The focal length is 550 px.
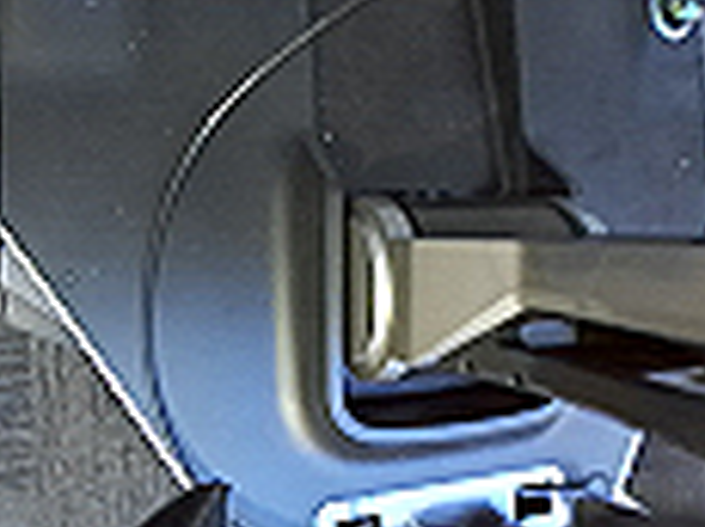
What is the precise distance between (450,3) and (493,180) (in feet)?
0.56

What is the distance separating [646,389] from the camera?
0.22 m

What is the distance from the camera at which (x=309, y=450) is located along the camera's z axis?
393mm

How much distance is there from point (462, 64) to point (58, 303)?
0.40 metres

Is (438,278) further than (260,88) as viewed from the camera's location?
No

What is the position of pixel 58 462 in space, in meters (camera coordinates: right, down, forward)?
(-0.346, 0.235, 0.606)

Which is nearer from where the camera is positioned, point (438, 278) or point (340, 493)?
point (438, 278)

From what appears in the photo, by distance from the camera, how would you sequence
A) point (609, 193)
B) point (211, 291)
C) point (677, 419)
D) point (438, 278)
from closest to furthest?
1. point (677, 419)
2. point (438, 278)
3. point (211, 291)
4. point (609, 193)

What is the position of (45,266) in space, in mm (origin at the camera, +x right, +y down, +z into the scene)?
(-200, 2, 340)

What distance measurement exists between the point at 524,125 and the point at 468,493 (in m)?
0.31

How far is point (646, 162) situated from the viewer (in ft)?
1.80

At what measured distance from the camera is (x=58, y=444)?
606 millimetres

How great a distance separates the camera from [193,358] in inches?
14.53

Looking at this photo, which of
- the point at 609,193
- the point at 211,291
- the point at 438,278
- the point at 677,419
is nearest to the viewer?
the point at 677,419

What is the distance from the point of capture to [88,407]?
620 millimetres

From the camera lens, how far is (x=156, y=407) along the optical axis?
1.168ft

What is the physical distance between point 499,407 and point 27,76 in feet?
1.39

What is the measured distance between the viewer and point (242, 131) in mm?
399

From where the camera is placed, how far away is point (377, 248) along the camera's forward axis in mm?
347

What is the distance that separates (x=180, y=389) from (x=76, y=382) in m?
0.33

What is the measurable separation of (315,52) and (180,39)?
4.71 inches

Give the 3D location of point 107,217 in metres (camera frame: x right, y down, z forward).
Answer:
(-0.166, -0.031, 0.357)
